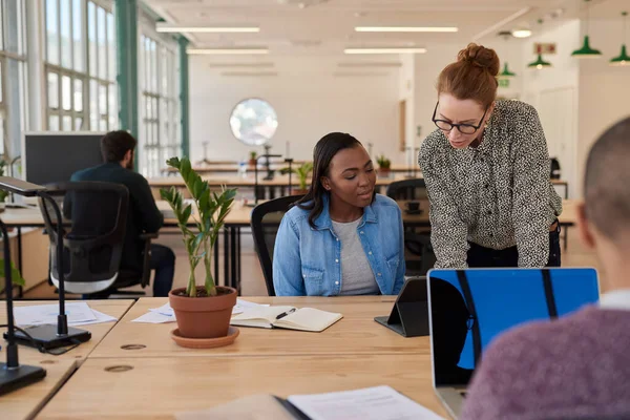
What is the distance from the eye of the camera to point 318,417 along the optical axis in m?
1.14

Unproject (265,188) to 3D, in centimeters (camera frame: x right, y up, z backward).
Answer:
(-61, 26, -880)

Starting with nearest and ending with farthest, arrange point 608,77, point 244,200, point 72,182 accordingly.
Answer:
point 72,182, point 244,200, point 608,77

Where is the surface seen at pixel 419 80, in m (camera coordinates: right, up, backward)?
(2.10, 2.60, -14.42)

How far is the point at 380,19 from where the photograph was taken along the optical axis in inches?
427

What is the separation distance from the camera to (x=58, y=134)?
4.37 metres

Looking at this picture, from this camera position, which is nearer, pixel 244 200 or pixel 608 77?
pixel 244 200

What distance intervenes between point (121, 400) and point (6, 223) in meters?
3.16

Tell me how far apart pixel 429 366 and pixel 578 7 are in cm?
960

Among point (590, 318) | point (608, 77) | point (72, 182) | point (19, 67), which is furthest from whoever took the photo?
point (608, 77)

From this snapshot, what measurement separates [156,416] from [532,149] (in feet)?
4.53

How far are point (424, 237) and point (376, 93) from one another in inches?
494

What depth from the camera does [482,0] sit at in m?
9.10

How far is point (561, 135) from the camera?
11898 millimetres

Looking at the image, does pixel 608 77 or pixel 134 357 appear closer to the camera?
pixel 134 357

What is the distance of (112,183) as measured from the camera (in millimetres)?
3508

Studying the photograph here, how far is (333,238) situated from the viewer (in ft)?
7.40

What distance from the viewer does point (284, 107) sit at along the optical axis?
16.4 meters

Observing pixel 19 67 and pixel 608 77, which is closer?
pixel 19 67

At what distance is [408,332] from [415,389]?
361mm

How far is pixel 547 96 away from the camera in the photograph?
41.4 ft

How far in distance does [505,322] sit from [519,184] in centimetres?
85

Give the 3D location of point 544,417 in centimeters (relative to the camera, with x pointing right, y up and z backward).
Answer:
(20, -18, -64)
